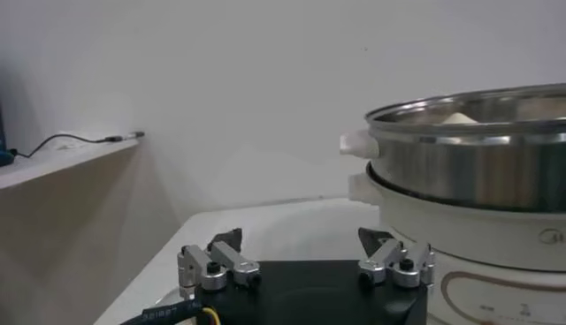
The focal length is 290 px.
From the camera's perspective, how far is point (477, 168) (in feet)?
0.78

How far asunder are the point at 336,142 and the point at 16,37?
2.623 ft

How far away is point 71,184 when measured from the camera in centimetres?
76.7

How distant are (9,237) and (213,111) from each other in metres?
0.72

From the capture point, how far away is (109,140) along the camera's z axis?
64.8 cm

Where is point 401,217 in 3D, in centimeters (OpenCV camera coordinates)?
(12.7, 5.7, 31.7)

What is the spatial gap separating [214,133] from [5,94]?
54.6 cm

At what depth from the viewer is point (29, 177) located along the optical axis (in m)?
0.45

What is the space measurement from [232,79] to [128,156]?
333 millimetres

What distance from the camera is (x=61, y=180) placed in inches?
30.19

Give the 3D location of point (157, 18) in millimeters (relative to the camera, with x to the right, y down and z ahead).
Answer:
(-286, -328, 643)

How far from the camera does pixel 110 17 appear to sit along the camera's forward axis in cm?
65.3

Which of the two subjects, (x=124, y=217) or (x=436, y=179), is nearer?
(x=436, y=179)

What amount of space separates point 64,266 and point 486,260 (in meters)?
1.03

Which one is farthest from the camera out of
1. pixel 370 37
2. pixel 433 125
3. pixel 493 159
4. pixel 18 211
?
pixel 18 211

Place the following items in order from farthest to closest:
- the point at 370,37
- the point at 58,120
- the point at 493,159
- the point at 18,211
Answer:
the point at 18,211 > the point at 58,120 > the point at 370,37 > the point at 493,159

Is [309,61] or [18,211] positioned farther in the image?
[18,211]

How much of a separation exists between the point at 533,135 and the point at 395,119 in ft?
0.77

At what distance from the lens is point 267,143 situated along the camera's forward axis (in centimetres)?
68.7

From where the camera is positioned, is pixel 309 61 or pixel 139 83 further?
pixel 139 83

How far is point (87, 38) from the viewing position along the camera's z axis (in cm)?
67.1

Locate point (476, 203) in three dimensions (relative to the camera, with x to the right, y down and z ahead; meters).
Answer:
(0.164, 0.033, 0.248)

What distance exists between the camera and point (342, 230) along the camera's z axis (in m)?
0.54
